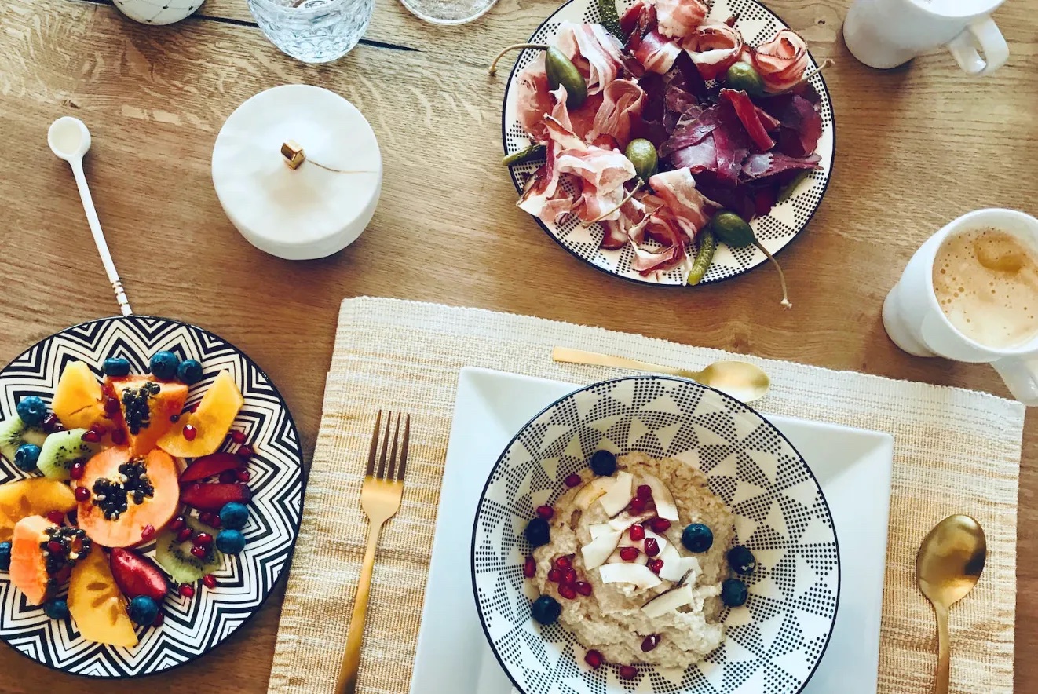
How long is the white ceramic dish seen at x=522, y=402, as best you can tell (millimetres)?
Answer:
255 millimetres
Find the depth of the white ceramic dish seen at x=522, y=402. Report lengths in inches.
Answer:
28.2 inches
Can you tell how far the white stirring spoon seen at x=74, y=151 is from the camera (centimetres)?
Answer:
78.8 centimetres
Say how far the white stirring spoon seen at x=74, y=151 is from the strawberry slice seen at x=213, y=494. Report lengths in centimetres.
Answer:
24.5 centimetres
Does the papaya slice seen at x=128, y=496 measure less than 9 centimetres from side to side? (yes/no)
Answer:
yes
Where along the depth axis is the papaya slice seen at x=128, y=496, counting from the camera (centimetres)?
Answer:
72.3 centimetres
